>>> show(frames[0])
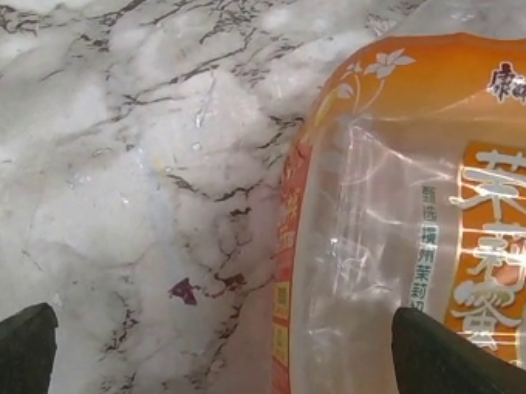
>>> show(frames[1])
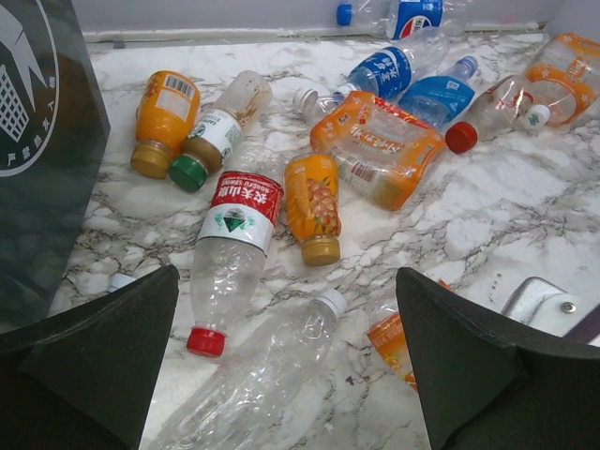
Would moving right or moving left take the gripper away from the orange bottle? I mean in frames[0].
Left
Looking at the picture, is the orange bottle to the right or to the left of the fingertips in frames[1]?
Left
